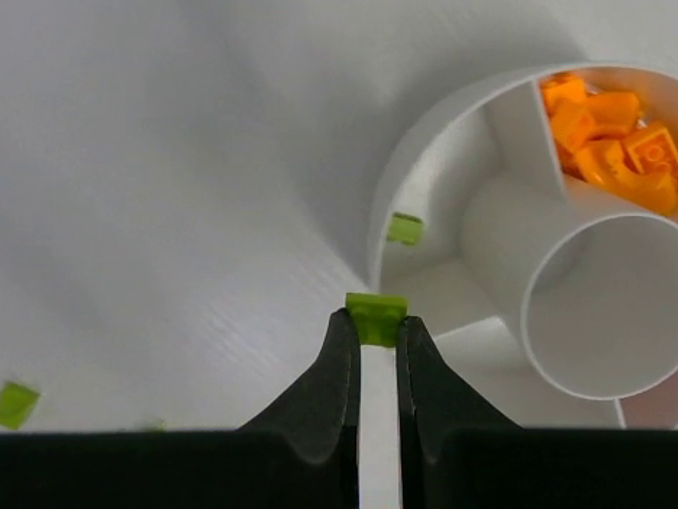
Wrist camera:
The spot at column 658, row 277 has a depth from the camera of 18.9 cm.
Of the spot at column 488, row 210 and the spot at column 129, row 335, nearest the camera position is the spot at column 488, row 210.
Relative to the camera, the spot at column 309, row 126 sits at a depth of 26.7 cm.
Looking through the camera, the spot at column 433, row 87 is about 26.1 cm away.
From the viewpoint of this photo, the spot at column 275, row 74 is 26.0 cm away.
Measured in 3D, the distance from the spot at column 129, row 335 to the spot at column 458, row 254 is 17.0 cm.
